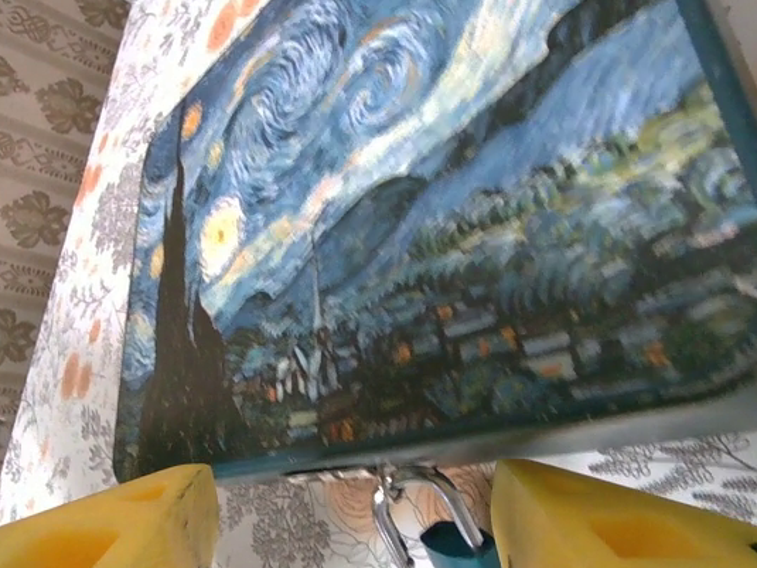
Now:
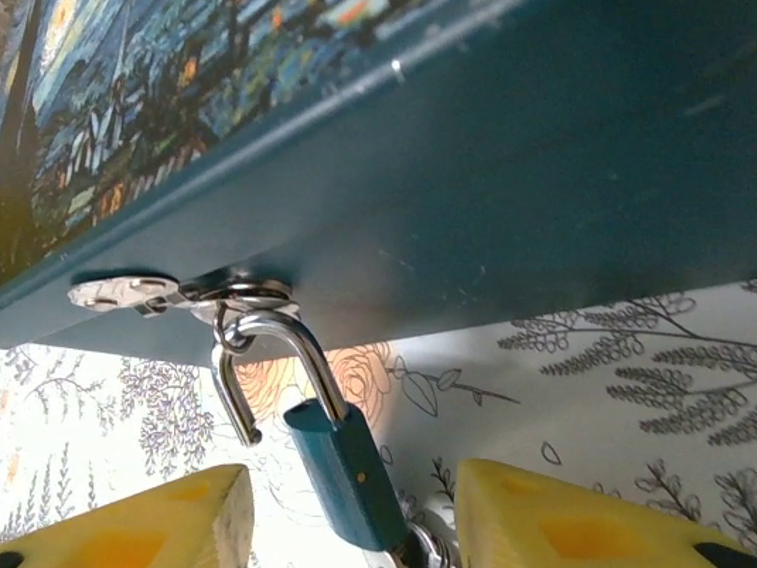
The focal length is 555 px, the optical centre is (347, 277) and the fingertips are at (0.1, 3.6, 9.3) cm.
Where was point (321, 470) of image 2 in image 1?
out of view
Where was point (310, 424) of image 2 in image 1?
[450, 548]
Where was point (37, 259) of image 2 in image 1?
[258, 454]
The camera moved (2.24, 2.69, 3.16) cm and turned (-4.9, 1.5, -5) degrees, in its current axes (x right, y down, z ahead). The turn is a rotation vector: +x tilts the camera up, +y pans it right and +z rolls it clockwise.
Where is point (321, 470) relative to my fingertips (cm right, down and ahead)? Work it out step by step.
Match in image 1: out of view, so can't triangulate
Depth: about 10.0 cm
Right of the camera = (x - centre x) * depth / focal length = (321 - 347) * 10.0 / 555 = -0.5 cm
Down from the camera = (y - centre y) * depth / focal length = (470 - 277) * 10.0 / 555 = 3.5 cm
From the fingertips = (right, down, depth) - fingertips = (-0.5, 3.5, 10.0) - (0.1, 3.6, 9.3) = (-0.6, -0.1, 0.7) cm
If I closed now, would that point be between the fingertips? maybe
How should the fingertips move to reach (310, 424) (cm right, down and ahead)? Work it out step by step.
Match in image 1: (450, 548)
Lens distortion: small
Without the rotation = (450, 548) rotated by (4.9, -1.5, 5) degrees = (411, 497)
Parallax in x = 411 - 310 = 101 px
Pixels from centre = 411 - 347 = 64 px
Depth = (focal length * move right - pixels from centre * move ahead) / parallax = (555 * 2.24 - 64 * 3.16) / 101 = (1243.2 - 202.24) / 101 = 1040.96 / 101 = 10.3 cm
Right of the camera = (x - centre x) * depth / focal length = (310 - 347) * 10.3 / 555 = -0.7 cm
Down from the camera = (y - centre y) * depth / focal length = (424 - 277) * 10.3 / 555 = 2.7 cm
From the fingertips = (right, down, depth) - fingertips = (-0.7, 2.7, 10.3) - (0.1, 3.6, 9.3) = (-0.8, -0.9, 1.0) cm
If I closed now, would that point be between the fingertips? maybe
